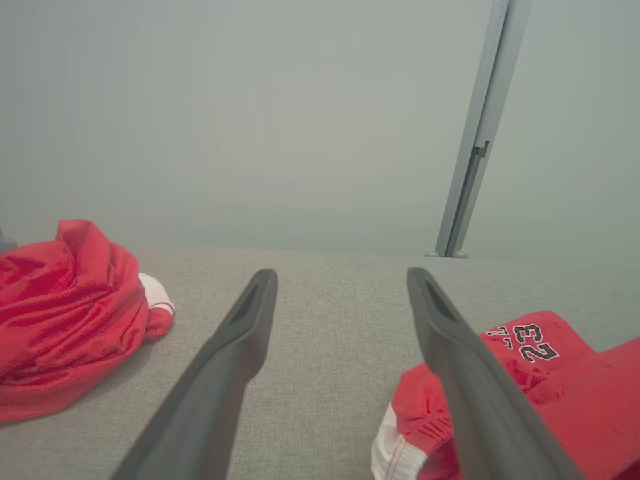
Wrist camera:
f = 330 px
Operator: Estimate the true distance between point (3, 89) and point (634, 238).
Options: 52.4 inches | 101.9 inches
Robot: 52.4 inches
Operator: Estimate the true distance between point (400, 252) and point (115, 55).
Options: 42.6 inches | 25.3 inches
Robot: 25.3 inches
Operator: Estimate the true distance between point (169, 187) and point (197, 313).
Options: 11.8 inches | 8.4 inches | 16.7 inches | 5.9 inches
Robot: 16.7 inches
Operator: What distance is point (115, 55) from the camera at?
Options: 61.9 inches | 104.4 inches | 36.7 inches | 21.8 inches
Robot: 21.8 inches
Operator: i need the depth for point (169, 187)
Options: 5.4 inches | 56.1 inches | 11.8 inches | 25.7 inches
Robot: 25.7 inches
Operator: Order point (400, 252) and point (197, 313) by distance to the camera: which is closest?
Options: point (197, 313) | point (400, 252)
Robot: point (197, 313)
